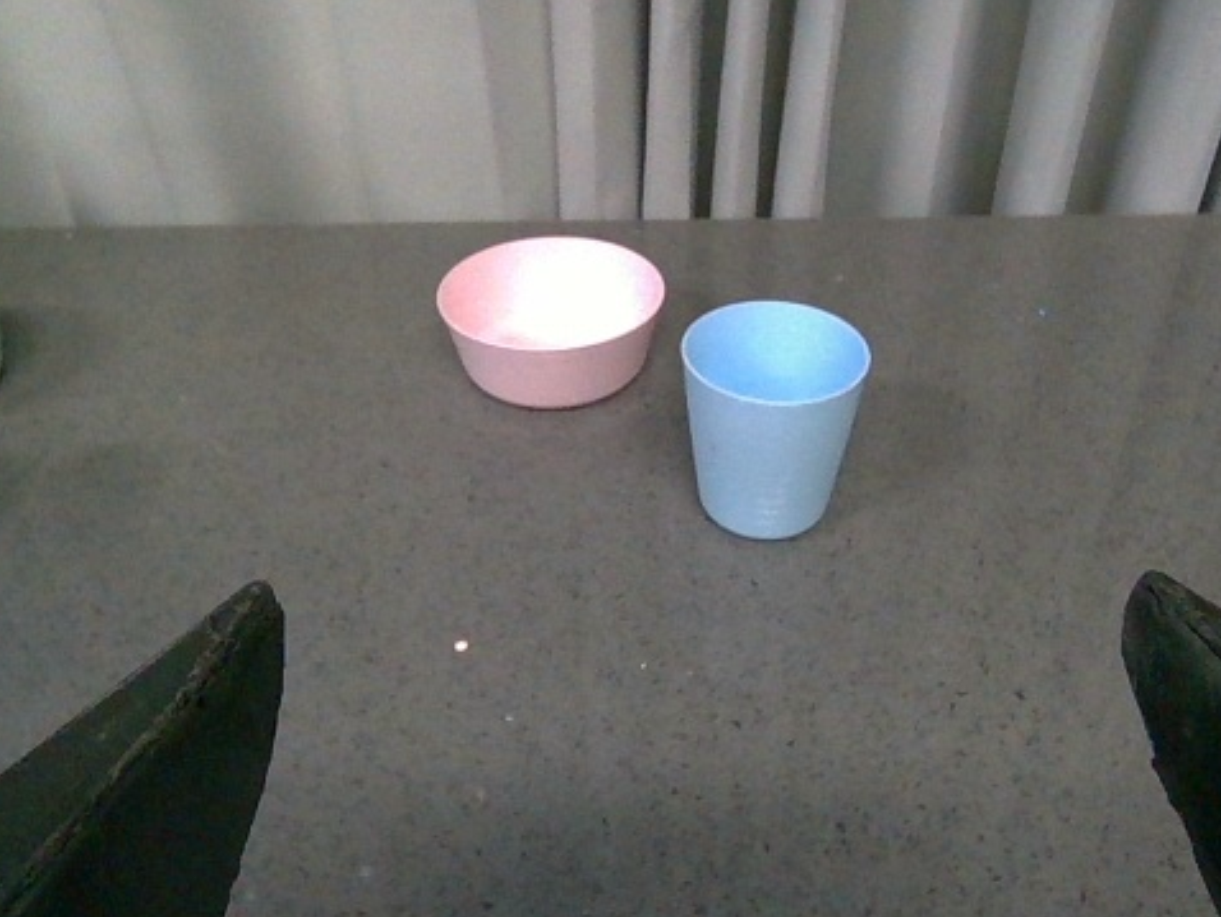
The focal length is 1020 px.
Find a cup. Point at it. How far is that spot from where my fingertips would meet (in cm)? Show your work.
Where the fingertips would meet: pixel (696, 605), depth ≈ 10.0 cm
Cup: pixel (777, 371), depth ≈ 45.6 cm
Forward = object depth - fingertip depth = 45.6 - 10.0 = 35.6 cm
Right of the fingertips ≈ 6.4 cm
Down from the fingertips ≈ -2.5 cm
Total distance = √(forward² + right² + down²) = √(35.6² + 6.4² + (-2.5)²) = 36.3 cm
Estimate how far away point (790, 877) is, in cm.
31.0
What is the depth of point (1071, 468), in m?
0.472
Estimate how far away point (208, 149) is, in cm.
68.9
